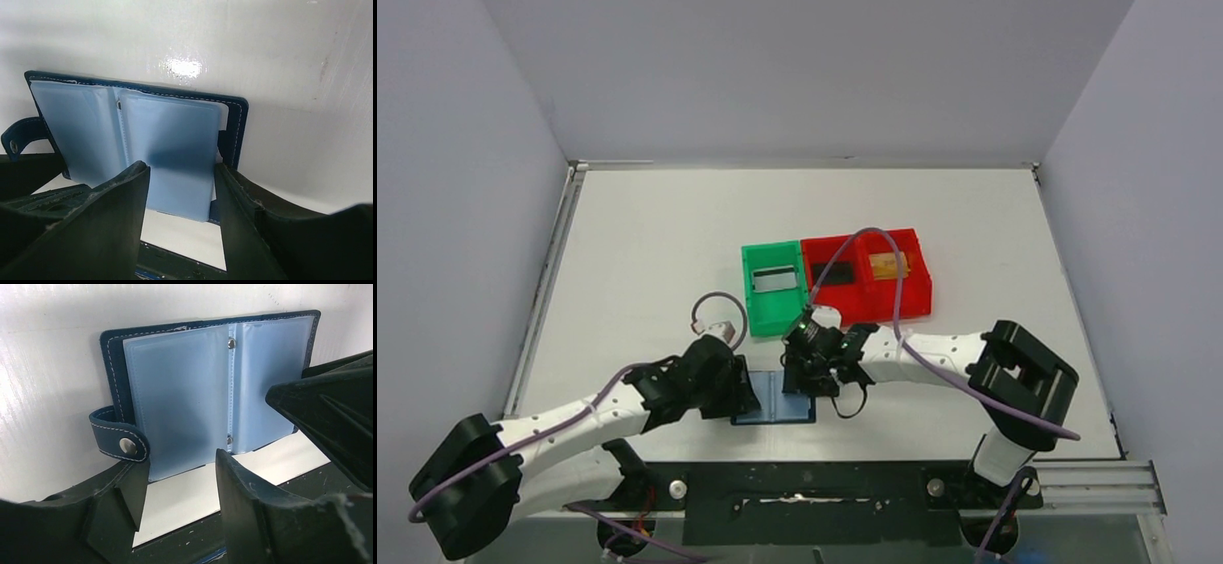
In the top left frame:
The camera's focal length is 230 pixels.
<question>Range to the pockets seen at [169, 151]?
A: 0.15m
B: 0.10m</question>
<answer>A</answer>
<question>Which is more close to camera, the surface at [153, 270] or the surface at [345, 99]?
A: the surface at [345, 99]
B: the surface at [153, 270]</question>
<answer>A</answer>
<question>What's the depth to the surface at [209, 15]?
A: 0.17m
B: 0.11m</question>
<answer>B</answer>
<question>What depth does the camera see the surface at [133, 217] at?
A: 0.03m
B: 0.11m
C: 0.05m</question>
<answer>B</answer>
